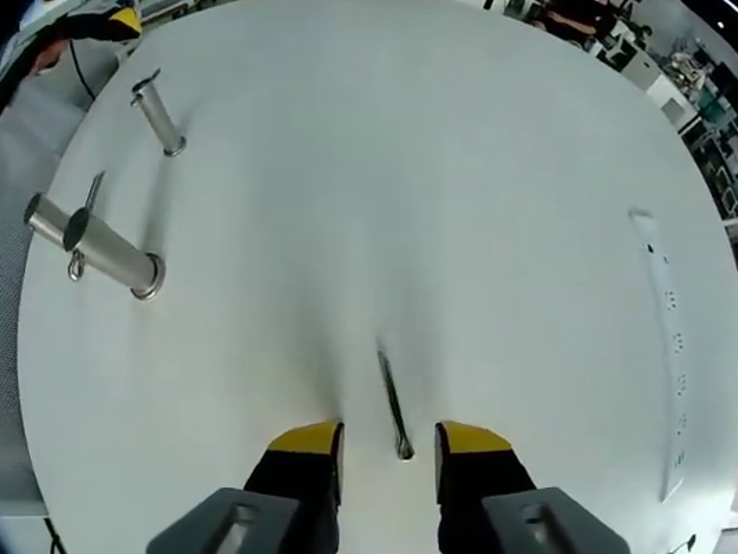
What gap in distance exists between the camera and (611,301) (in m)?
0.156

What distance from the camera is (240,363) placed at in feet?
0.404

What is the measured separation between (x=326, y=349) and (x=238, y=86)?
213 millimetres

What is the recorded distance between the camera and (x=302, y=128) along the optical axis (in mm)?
171

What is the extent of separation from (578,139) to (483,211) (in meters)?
0.173

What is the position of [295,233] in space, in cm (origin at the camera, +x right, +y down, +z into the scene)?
(-3.7, -2.3, 14.6)

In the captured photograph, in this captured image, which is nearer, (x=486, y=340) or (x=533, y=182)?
(x=486, y=340)

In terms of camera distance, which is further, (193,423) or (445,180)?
(445,180)

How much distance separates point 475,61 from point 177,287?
1.066 ft

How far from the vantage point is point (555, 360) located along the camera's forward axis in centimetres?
13.8

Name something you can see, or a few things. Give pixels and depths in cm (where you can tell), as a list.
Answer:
- loose cotter pin [393,402]: 12.4 cm
- white power strip [661,302]

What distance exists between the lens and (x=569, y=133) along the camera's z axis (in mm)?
211

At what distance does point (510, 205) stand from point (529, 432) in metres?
0.135

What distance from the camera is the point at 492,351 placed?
0.137 meters

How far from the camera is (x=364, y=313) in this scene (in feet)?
0.449

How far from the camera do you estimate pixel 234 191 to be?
15.1 centimetres

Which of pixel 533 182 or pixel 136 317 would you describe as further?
pixel 533 182

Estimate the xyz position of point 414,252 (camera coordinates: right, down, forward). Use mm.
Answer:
(23, -13, 149)
